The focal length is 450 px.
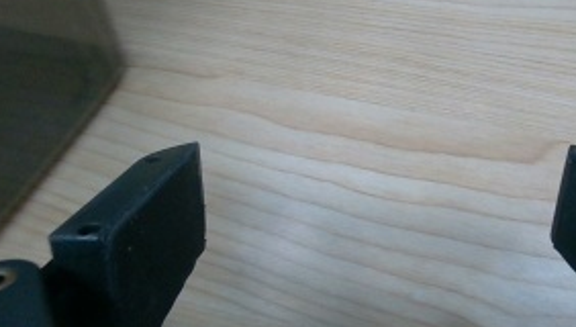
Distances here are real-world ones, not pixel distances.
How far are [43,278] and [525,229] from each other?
0.125m

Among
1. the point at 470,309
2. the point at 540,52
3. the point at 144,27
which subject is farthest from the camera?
the point at 144,27

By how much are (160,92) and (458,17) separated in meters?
0.134

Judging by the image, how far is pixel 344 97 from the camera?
173mm

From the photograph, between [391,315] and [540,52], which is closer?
[391,315]

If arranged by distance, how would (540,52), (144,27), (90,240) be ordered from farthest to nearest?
(144,27) → (540,52) → (90,240)

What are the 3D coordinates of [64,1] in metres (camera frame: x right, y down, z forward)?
(-0.113, -0.083, 0.234)

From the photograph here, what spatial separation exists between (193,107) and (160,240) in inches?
4.17

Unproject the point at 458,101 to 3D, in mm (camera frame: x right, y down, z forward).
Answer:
(66, -24, 164)

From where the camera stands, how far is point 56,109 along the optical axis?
18.7cm

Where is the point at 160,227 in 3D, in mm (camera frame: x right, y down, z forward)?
(-22, 11, 80)

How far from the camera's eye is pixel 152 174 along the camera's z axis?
0.276ft

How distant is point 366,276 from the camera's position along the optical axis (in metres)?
0.130

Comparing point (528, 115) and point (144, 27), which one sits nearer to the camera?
point (528, 115)

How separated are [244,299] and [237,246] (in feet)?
0.056

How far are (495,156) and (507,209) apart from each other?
0.021 m

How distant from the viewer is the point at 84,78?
197 mm

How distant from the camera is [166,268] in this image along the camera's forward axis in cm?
8.3

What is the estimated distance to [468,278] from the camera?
125mm

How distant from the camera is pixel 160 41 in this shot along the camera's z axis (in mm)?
206

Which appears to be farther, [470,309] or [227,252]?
[227,252]

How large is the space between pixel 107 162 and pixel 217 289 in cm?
6.7

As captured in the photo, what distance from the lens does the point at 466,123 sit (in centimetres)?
15.7
